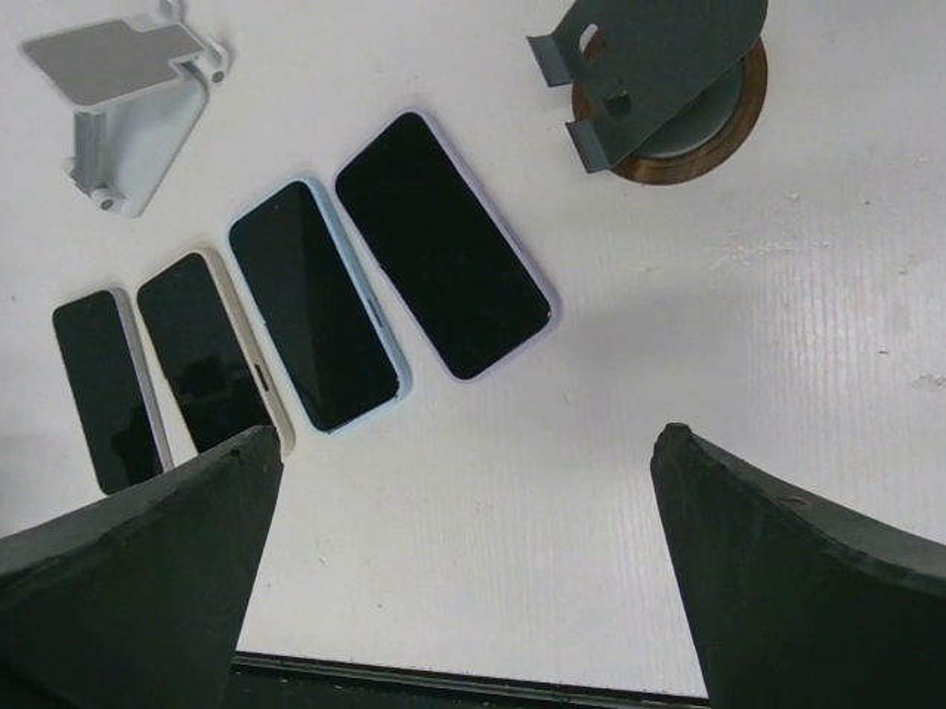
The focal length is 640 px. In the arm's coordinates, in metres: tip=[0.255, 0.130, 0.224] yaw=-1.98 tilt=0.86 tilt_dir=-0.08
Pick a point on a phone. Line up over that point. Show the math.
Phone: at (441, 247)
Spot straight below the gripper: (609, 362)
Offset right in the image ~ -0.093 m
Offset up in the image ~ 0.064 m
Image right, in the arm's axes = (cos(yaw), sin(yaw)) = (cos(-1.98), sin(-1.98)) = (-0.398, -0.917)
Image up, in the arm's axes = (-sin(yaw), cos(yaw)) = (0.917, -0.398)
Move = offset right * image right + offset up * image up = -0.093 * (-0.398, -0.917) + 0.064 * (0.917, -0.398) = (0.096, 0.060) m
Goal = tip + move = (0.255, 0.130) + (0.096, 0.060) = (0.351, 0.190) m
Length of the move = sqrt(0.096**2 + 0.060**2) = 0.113 m
Already lined up (within 0.02 m)? 0.113 >= 0.02, so no
